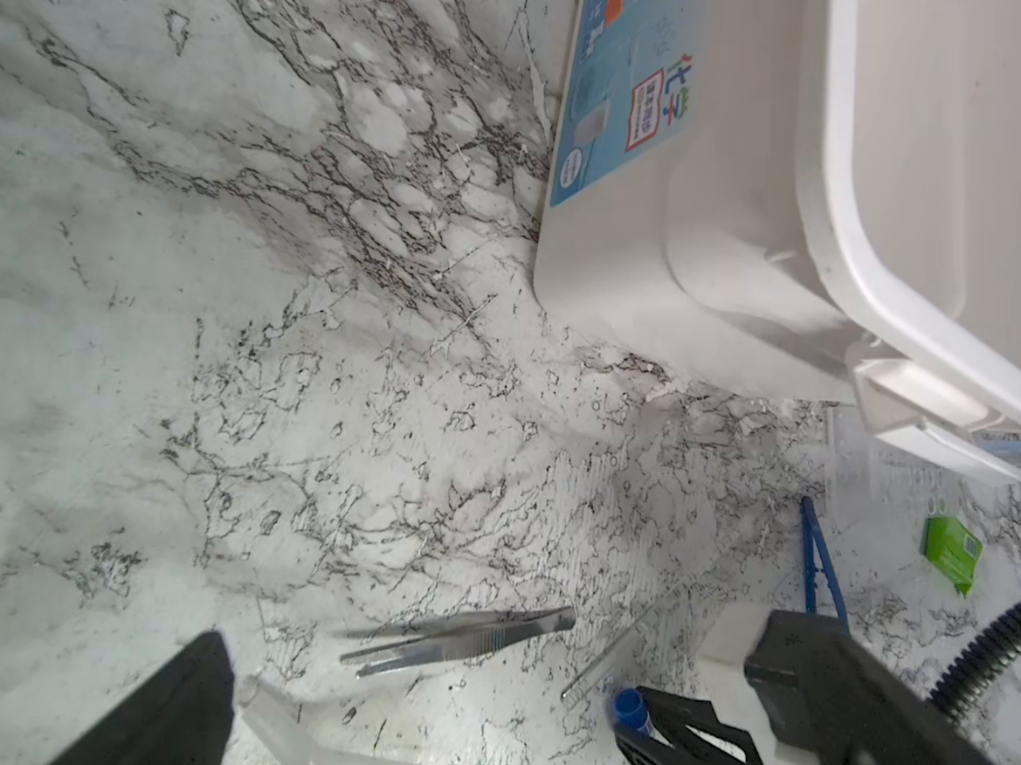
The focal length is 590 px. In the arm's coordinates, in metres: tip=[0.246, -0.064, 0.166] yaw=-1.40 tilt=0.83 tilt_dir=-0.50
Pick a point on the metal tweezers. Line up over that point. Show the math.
Metal tweezers: pixel (459, 639)
Going straight down, the gripper lands at: (274, 530)
Offset right in the picture ≈ 0.081 m
Offset up in the picture ≈ -0.050 m
Picture right, in the arm's axes = (cos(yaw), sin(yaw)) = (cos(-1.40), sin(-1.40)) = (0.170, -0.985)
Picture up, in the arm's axes = (-sin(yaw), cos(yaw)) = (0.985, 0.170)
Move = offset right × picture right + offset up × picture up = 0.081 × (0.170, -0.985) + (-0.050) × (0.985, 0.170) = (-0.035, -0.088) m
New position = tip + move = (0.246, -0.064) + (-0.035, -0.088) = (0.211, -0.152) m
Length of the move = √((-0.035)² + (-0.088)²) = 0.095 m
Lined up to begin with (within 0.02 m)? 0.095 ≥ 0.02, so no
